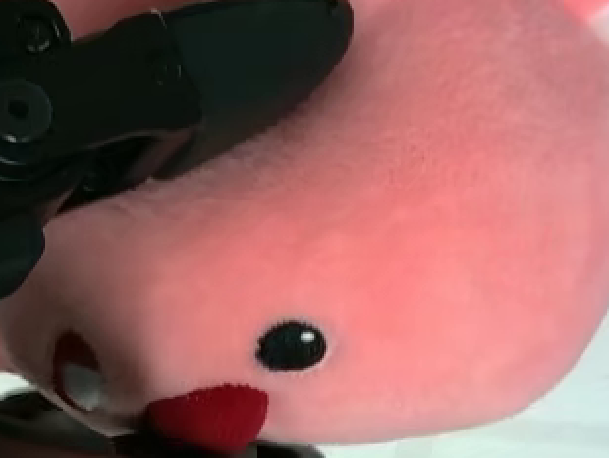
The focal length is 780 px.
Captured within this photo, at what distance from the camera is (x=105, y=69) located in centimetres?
7.6

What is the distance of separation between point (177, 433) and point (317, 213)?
0.04m

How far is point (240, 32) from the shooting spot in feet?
0.29

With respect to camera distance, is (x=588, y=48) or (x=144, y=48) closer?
(x=144, y=48)

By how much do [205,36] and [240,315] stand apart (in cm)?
3.7

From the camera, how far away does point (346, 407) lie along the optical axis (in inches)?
4.42

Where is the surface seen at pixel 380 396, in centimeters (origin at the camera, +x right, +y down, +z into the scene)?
(1.0, 2.4, 11.1)

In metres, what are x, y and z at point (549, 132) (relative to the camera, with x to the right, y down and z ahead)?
(0.031, -0.012, 0.105)

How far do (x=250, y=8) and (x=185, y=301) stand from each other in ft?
0.12

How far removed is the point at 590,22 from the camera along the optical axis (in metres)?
0.11

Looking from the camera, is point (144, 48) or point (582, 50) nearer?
point (144, 48)

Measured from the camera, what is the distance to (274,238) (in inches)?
4.00

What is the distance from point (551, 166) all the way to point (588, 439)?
7.35 inches

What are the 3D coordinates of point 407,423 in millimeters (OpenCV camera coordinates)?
(15, 29, 116)

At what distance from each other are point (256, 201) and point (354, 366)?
0.03 meters

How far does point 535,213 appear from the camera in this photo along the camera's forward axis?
108 millimetres

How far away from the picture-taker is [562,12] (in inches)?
4.23

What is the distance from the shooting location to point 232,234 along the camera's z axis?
101mm

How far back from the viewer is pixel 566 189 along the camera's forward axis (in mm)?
109

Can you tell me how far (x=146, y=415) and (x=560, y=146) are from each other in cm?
6.5
